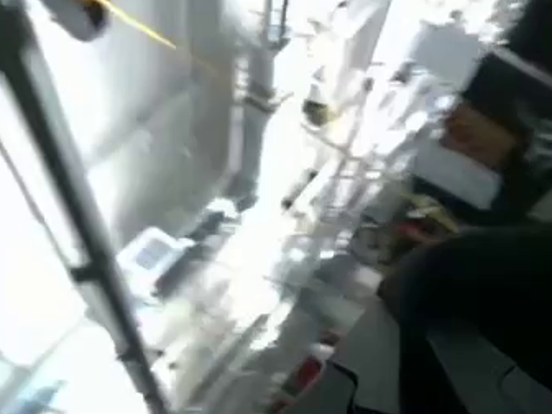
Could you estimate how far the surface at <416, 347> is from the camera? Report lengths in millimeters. 83mm
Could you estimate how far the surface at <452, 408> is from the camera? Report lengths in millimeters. 67mm
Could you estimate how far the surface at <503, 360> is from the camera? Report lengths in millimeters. 71mm
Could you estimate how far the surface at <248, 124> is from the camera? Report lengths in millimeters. 4123mm
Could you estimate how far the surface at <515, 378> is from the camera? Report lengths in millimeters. 66mm
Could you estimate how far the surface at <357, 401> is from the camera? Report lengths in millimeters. 62mm
